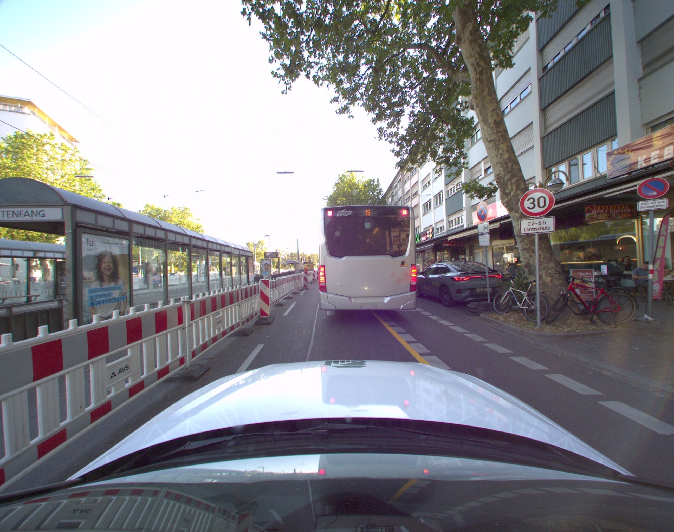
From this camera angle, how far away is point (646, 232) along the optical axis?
27.7 feet

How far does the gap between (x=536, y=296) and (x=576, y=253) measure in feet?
50.6

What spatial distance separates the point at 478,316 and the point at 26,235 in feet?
158

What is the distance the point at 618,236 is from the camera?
13101mm

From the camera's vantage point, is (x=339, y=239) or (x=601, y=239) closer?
(x=339, y=239)

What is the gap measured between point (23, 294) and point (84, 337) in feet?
45.3

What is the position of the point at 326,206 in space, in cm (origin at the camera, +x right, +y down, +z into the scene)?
(-38, -146, 649)

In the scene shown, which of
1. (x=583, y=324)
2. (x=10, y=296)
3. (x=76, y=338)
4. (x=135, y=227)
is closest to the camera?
(x=76, y=338)

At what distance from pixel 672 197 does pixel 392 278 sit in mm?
9120

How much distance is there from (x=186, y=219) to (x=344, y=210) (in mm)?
62985

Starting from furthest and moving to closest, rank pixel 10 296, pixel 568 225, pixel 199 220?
pixel 199 220 → pixel 10 296 → pixel 568 225

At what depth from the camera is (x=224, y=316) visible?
4974mm

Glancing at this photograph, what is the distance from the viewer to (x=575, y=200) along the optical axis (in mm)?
8460

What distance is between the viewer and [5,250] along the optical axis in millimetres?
10538

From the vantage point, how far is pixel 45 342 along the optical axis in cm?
405

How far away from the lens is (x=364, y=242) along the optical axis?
641cm

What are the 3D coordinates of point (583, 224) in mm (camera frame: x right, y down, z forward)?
(10005, -1654, 10414)

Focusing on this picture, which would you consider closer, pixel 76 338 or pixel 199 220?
pixel 76 338

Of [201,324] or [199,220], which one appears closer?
[201,324]

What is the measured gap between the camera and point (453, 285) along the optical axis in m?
8.54

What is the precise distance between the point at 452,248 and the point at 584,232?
903cm

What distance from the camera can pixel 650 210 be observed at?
323 inches

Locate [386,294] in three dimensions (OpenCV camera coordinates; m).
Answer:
(1.12, 0.76, 6.36)
